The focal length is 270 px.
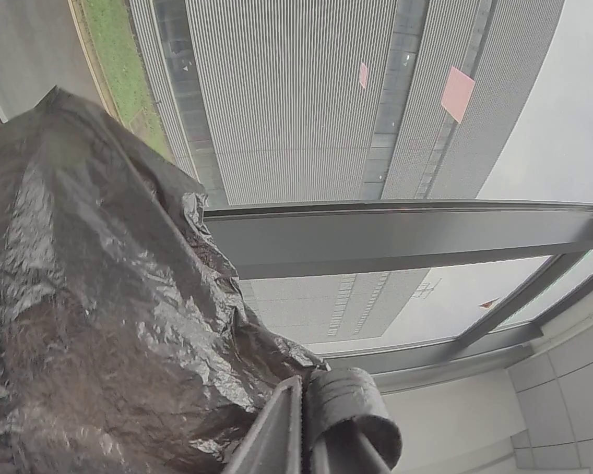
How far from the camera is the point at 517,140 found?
56.4cm

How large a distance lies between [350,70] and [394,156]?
0.238 metres

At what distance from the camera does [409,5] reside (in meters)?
0.361

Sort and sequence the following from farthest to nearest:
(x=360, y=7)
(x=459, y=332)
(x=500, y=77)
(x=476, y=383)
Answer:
(x=476, y=383) > (x=459, y=332) > (x=500, y=77) > (x=360, y=7)

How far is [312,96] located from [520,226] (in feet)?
2.312

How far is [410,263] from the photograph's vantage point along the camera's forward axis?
631 mm

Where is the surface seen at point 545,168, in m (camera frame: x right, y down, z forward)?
(0.754, -0.213, 0.624)

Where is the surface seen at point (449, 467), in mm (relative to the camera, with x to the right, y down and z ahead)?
(1392, 2099, 1769)

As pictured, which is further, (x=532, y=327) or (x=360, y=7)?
(x=532, y=327)

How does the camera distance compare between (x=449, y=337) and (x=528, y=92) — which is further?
(x=449, y=337)

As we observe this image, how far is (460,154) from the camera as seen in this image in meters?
0.603

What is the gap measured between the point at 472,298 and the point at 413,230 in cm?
95.8

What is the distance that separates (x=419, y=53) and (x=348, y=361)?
1.875 metres

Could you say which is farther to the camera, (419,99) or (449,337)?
(449,337)

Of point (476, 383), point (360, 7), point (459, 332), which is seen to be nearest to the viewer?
point (360, 7)

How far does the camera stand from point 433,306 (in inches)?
50.68

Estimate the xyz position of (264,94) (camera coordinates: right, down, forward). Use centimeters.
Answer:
(-6.0, -26.8, 47.3)

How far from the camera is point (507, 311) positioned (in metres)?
1.312

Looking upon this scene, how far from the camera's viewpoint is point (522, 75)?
18.56 inches

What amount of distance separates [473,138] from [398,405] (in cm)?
226.3

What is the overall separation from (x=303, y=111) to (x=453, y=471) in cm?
305.5

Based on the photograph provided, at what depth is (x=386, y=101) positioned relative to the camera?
19.71 inches

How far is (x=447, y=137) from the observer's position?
0.569 metres
